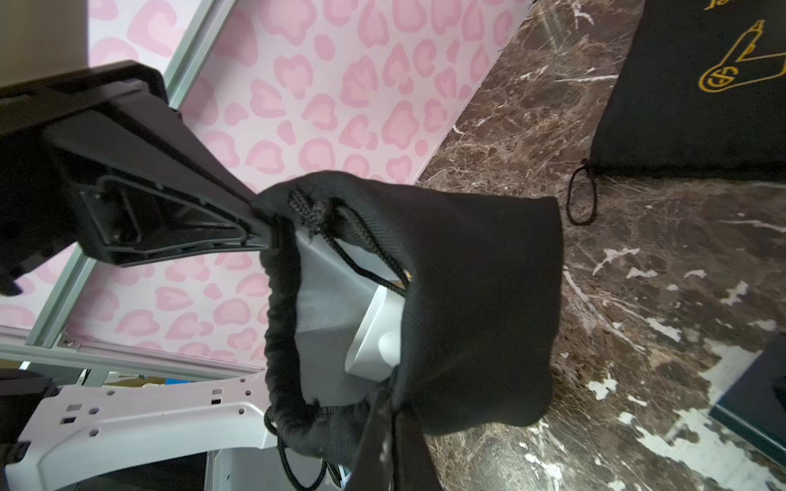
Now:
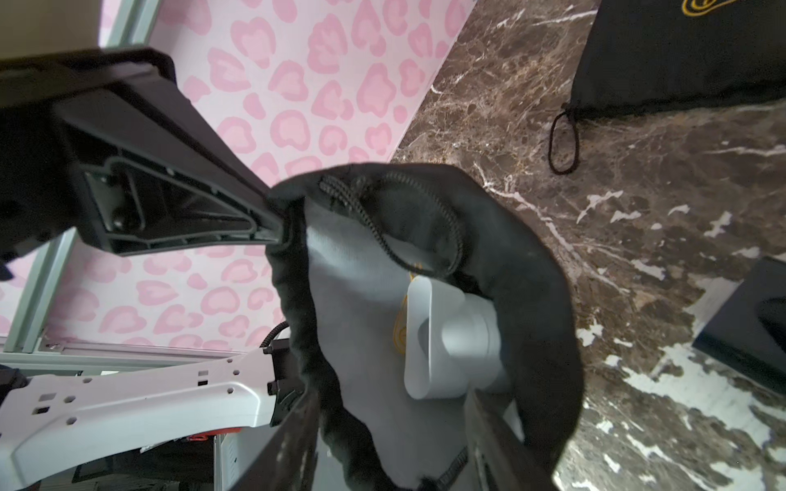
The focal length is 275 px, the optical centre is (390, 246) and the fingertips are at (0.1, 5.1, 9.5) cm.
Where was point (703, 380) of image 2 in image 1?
[719, 450]
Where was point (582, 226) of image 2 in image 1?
[598, 278]
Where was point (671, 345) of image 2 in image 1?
[687, 409]
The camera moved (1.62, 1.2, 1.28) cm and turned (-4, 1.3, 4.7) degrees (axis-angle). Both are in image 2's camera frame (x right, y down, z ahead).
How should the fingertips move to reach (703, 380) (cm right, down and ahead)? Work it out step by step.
Same point in image 1: (719, 450)
Lens distortion: small, but non-square pixels can throw off triangulation
Depth by eye ≈ 19.0 cm
Right of the camera ≈ 21.7 cm
Down from the camera ≈ 8.7 cm
From the fingertips = (right, down, depth) - fingertips = (21.7, 8.7, 19.0) - (0.1, 5.1, 9.5) = (21.6, 3.6, 9.5) cm
Between the fingers? no
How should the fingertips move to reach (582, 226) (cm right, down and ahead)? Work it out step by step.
Same point in image 1: (598, 278)
Lens distortion: small, but non-square pixels can throw off triangulation
Depth by eye ≈ 27.0 cm
Right of the camera ≈ 18.9 cm
Down from the camera ≈ -1.8 cm
From the fingertips = (right, down, depth) - fingertips = (18.9, -1.8, 27.0) - (0.1, 5.1, 9.5) = (18.8, -6.9, 17.5) cm
Between the fingers? no
